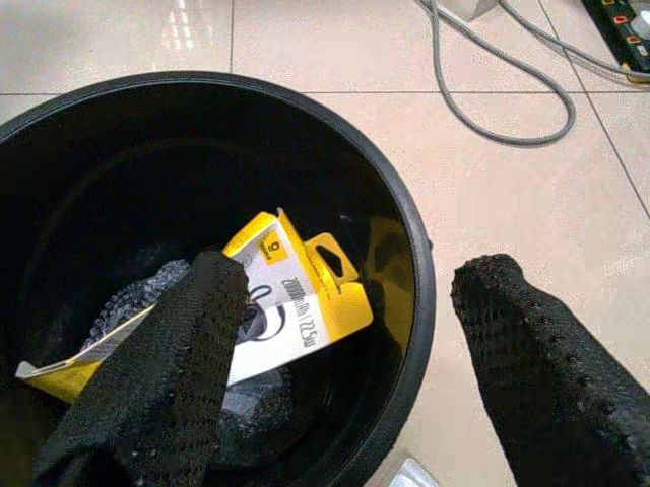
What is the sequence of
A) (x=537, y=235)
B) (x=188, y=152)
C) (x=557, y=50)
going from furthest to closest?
(x=557, y=50) → (x=537, y=235) → (x=188, y=152)

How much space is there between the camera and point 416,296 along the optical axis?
0.194 meters

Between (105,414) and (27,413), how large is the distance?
0.257 metres

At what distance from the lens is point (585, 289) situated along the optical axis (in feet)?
1.577

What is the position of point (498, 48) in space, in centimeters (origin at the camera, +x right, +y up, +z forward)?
(27.9, 31.1, 65.9)

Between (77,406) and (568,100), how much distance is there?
28.57 inches

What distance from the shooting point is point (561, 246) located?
0.506m

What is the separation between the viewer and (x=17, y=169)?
0.764 ft

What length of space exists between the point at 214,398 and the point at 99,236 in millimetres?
284

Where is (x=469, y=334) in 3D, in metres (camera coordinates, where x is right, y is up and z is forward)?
(0.035, -0.023, 0.101)

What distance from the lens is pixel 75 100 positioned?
229 millimetres

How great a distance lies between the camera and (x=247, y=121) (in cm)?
26.3

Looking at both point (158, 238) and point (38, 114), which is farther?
point (158, 238)

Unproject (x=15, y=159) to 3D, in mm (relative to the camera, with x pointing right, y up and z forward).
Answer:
(-173, 45, 228)

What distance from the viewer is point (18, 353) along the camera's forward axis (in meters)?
0.269

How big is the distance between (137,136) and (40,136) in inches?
2.10

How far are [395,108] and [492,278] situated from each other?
53.9 centimetres

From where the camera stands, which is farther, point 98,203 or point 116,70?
point 116,70

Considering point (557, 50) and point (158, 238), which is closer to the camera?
point (158, 238)

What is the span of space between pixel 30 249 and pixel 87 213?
42 mm

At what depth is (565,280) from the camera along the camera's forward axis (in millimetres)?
484

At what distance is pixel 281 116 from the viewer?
0.249 metres

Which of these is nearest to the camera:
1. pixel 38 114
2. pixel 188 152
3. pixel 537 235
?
pixel 38 114
